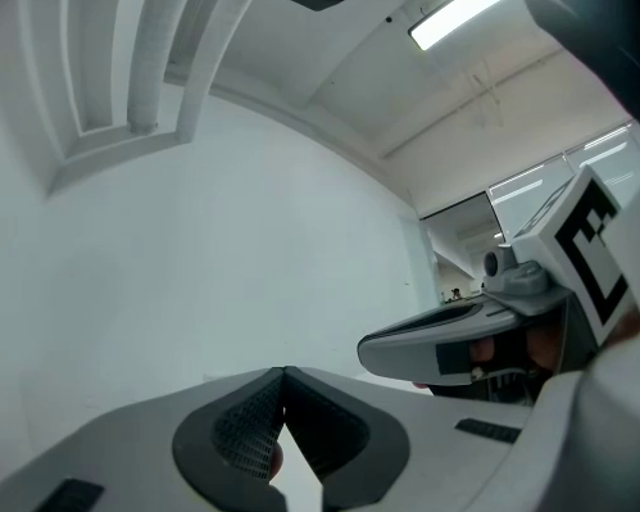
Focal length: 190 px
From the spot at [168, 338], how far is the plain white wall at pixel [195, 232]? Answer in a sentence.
My estimate is 411 mm.

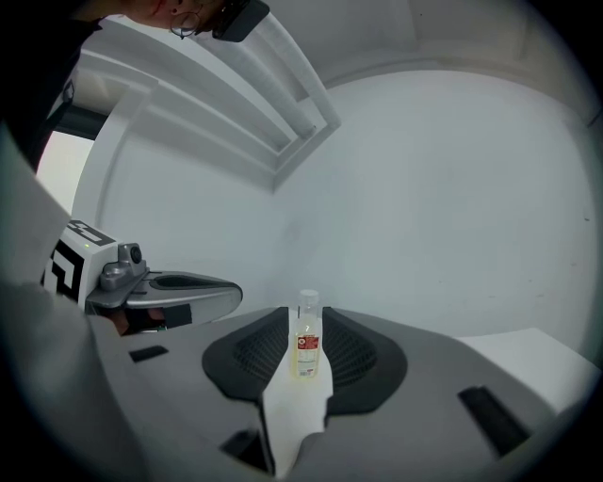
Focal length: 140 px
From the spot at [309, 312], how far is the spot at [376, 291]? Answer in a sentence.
My estimate is 493 mm.

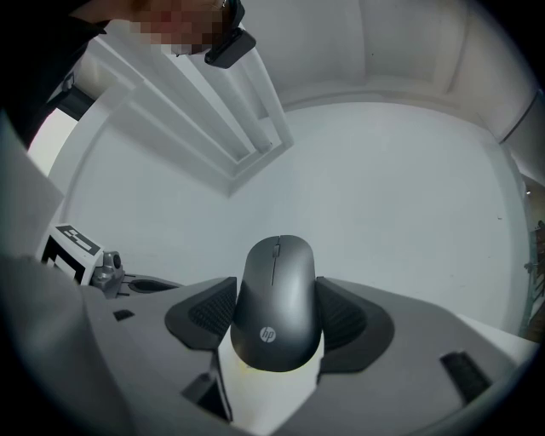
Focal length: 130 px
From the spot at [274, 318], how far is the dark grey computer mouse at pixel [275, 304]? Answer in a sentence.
My estimate is 8 mm.

